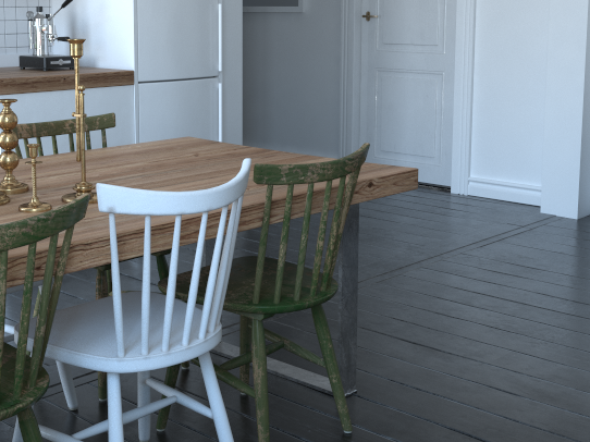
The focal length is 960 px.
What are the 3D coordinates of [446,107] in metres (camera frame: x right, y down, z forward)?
(0.99, -0.74, 6.27)

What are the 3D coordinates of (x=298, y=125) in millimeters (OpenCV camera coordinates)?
(27, -705, 7055)

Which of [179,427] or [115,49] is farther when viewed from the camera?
[115,49]

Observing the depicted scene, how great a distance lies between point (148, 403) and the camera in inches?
104

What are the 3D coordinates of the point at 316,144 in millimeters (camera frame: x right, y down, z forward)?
(152, -561, 6976)

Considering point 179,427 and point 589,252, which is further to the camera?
point 589,252

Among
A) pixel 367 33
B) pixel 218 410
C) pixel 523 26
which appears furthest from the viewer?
pixel 367 33

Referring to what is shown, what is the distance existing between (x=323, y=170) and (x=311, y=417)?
85cm

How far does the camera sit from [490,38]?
5.93 m

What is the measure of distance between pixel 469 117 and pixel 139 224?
14.0 ft

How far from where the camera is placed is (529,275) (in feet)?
14.5

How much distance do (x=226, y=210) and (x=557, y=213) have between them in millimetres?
3864

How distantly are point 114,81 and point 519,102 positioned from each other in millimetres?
2563

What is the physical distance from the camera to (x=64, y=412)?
2.88m

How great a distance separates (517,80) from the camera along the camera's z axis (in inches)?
231

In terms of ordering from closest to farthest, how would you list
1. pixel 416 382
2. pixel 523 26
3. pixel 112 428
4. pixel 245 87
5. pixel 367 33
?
pixel 112 428 < pixel 416 382 < pixel 523 26 < pixel 367 33 < pixel 245 87

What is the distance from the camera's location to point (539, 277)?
4.40m

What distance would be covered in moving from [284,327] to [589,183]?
2.67 metres

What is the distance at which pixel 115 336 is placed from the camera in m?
2.10

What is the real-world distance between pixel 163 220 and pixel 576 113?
12.5 feet

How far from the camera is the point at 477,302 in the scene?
13.2 feet

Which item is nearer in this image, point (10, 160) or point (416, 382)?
point (10, 160)

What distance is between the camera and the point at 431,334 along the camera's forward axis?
3.62m
